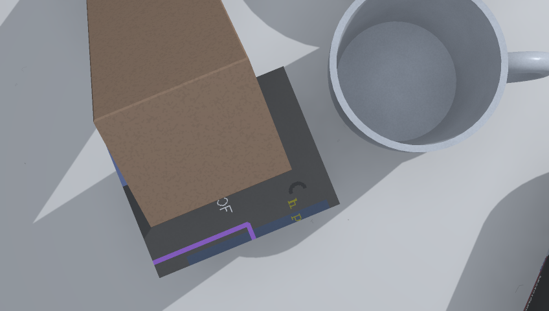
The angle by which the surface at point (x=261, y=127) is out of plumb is 55 degrees.
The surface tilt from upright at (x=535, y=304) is 9 degrees.
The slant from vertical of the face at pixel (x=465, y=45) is 5 degrees.
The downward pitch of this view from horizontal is 88 degrees.
